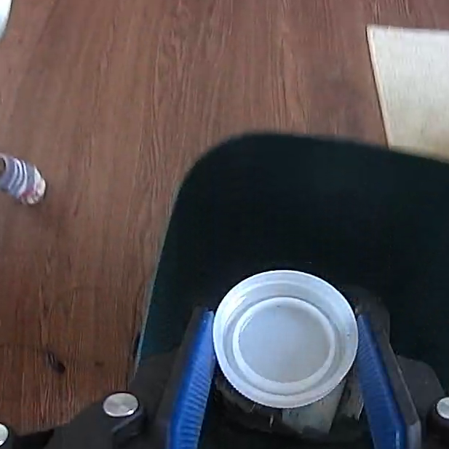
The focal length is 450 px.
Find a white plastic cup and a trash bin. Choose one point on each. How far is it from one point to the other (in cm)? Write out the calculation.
White plastic cup: pixel (287, 349), depth ≈ 12.3 cm
Trash bin: pixel (340, 236), depth ≈ 40.1 cm
Difference across the image ≈ 5.2 cm
Depth difference = 40.1 − 12.3 = 27.8 cm
Distance = √(difference across the image² + depth difference²) = √(5.2² + 27.8²) = 28.3 cm
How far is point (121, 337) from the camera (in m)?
0.494
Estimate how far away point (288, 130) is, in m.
0.607
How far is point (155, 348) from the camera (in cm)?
23.6
